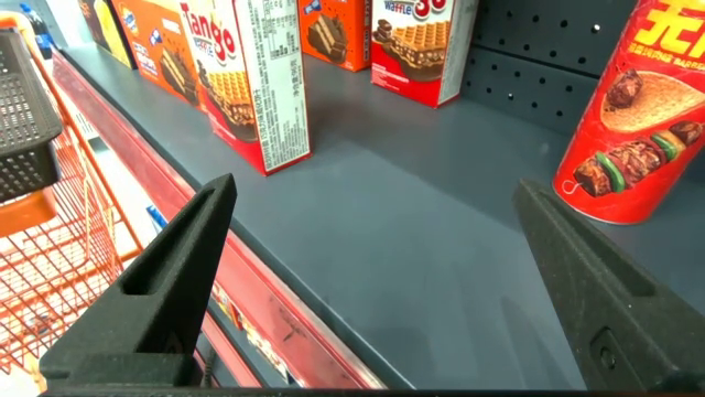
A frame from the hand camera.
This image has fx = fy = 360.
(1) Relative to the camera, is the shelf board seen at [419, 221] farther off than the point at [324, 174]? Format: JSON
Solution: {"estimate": false}
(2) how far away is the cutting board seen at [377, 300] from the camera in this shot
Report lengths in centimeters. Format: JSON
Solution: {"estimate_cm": null}
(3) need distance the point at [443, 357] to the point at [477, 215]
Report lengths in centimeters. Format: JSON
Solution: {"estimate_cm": 11.9}
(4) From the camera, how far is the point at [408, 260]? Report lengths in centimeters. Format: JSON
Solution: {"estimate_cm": 24.5}
